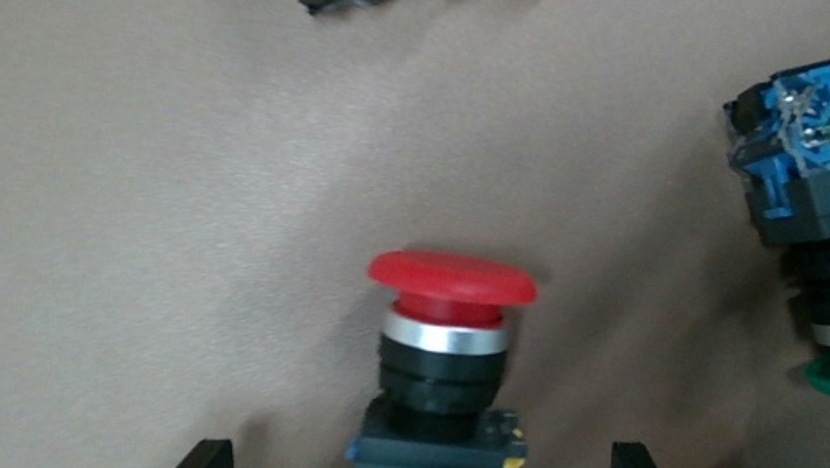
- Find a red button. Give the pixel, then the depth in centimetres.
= <433, 429>, 13.9cm
